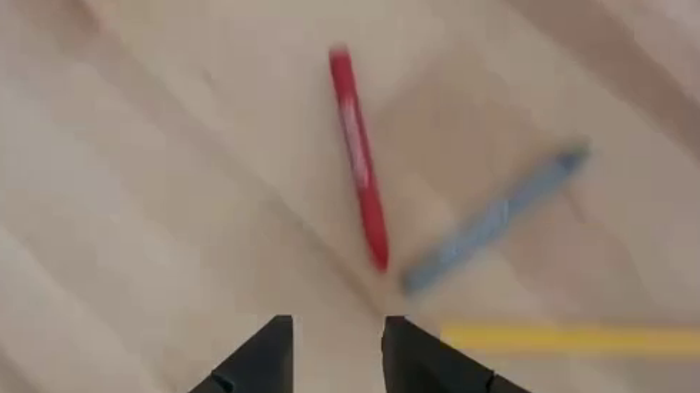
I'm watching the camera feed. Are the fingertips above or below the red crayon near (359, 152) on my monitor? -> below
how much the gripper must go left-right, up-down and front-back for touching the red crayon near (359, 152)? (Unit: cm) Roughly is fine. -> right by 1 centimetre; up by 3 centimetres; forward by 9 centimetres
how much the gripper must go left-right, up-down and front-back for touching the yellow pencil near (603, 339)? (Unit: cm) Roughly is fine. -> right by 11 centimetres; down by 4 centimetres; forward by 6 centimetres
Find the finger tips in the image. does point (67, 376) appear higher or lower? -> lower
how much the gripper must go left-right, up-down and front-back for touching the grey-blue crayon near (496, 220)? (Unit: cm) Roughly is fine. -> right by 7 centimetres; up by 0 centimetres; forward by 8 centimetres
